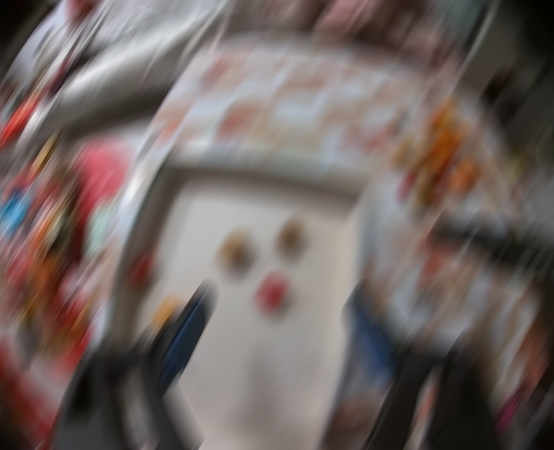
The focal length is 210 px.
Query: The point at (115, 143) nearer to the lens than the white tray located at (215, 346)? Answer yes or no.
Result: No.
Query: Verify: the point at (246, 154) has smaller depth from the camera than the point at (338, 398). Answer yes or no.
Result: No.
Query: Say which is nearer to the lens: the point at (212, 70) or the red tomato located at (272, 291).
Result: The red tomato located at (272, 291).
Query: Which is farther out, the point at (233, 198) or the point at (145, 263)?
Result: The point at (233, 198).
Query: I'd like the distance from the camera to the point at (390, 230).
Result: 8.3in.
